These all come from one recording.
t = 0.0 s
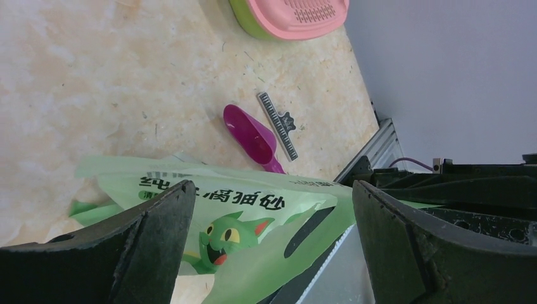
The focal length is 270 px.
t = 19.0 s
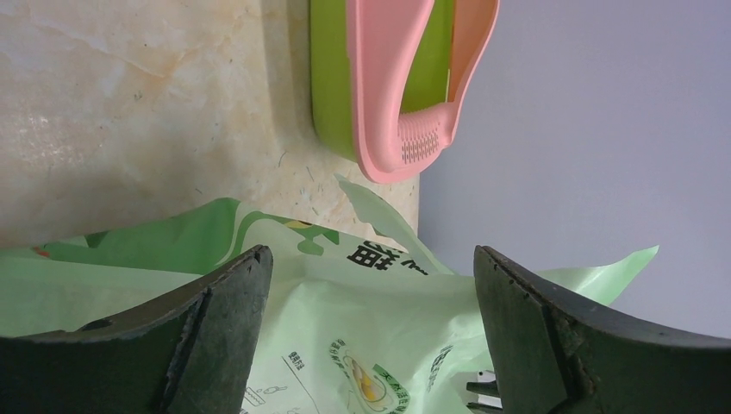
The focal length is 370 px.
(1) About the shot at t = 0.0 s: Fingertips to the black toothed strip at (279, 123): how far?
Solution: 39.2 cm
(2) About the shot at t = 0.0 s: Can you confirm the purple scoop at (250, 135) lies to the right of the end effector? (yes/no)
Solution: No
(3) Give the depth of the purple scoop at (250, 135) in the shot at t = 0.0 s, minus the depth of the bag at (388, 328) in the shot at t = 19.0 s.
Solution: 29.4 cm
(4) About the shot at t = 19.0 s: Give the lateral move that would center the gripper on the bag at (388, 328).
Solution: Right by 0.7 cm
